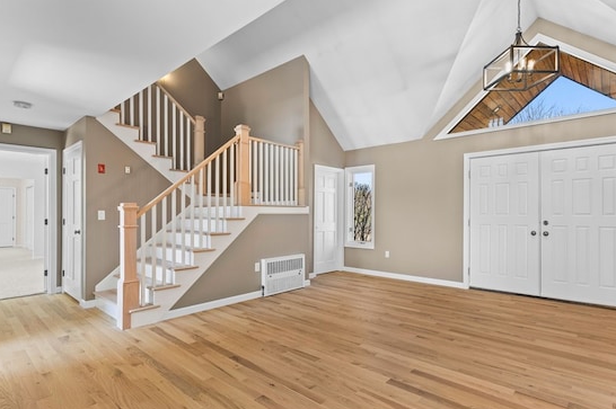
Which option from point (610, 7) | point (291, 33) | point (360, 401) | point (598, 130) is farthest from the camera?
point (291, 33)

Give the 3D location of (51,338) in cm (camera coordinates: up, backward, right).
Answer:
(-127, -315, -241)

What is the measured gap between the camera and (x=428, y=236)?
213 inches

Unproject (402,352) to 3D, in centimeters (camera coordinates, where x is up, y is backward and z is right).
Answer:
(-126, -273, 80)

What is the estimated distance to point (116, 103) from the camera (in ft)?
12.6

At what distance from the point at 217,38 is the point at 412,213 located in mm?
4222

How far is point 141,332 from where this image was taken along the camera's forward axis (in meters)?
3.26

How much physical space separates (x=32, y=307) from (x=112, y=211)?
1477 millimetres

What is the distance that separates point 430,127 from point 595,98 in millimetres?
2081

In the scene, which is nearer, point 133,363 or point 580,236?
point 133,363

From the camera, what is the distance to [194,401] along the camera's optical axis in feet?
6.74

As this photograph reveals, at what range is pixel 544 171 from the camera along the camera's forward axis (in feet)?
14.3

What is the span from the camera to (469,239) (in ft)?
16.3

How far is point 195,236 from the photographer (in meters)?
4.45

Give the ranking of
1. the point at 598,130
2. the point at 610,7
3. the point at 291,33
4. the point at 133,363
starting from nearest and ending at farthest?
1. the point at 133,363
2. the point at 610,7
3. the point at 598,130
4. the point at 291,33

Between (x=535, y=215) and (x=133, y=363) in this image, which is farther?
(x=535, y=215)

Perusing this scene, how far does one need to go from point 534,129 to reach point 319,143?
10.9ft

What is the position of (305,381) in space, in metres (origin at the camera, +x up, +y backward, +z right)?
(-1.24, -2.27, -0.02)

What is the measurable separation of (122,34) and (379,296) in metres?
4.04

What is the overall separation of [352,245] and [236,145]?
3092 millimetres

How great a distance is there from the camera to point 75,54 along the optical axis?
2.76 metres

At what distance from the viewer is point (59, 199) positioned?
4.92 metres

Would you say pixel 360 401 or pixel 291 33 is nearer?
pixel 360 401
